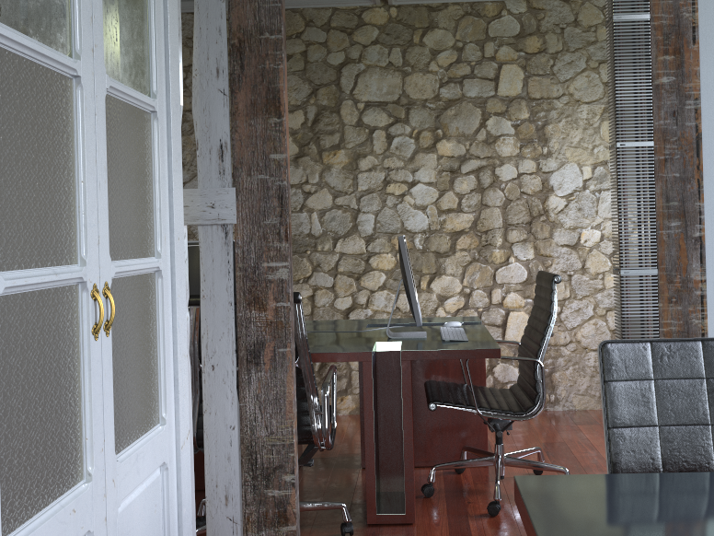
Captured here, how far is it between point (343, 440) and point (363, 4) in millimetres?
2875

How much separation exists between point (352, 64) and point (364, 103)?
0.28m

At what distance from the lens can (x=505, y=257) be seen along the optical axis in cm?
547

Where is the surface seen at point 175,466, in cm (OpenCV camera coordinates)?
(-51, 55, 234)

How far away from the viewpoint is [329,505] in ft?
11.0

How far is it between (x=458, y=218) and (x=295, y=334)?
2.67 m

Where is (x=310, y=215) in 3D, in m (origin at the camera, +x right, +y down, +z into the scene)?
(-0.32, -0.36, 5.57)

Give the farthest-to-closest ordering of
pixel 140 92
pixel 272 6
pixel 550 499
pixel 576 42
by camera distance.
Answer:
pixel 576 42 > pixel 272 6 > pixel 140 92 > pixel 550 499

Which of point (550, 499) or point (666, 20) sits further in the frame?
point (666, 20)

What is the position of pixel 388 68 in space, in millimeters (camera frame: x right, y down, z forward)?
(216, -1354, 5479)

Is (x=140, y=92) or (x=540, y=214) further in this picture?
(x=540, y=214)

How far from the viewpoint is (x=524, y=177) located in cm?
545

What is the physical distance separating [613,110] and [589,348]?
3220 mm

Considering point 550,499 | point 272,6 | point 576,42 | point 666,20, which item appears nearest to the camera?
point 550,499

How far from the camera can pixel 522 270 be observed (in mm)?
5473

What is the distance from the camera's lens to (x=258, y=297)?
2.70 m

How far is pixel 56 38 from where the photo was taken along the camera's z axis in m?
1.65

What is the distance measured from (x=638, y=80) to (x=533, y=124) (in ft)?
9.82

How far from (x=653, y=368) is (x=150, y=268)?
1.38 m

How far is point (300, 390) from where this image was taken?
3.15m

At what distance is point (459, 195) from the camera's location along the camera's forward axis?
549 centimetres

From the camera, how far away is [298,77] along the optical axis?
218 inches

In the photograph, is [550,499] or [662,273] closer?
[550,499]
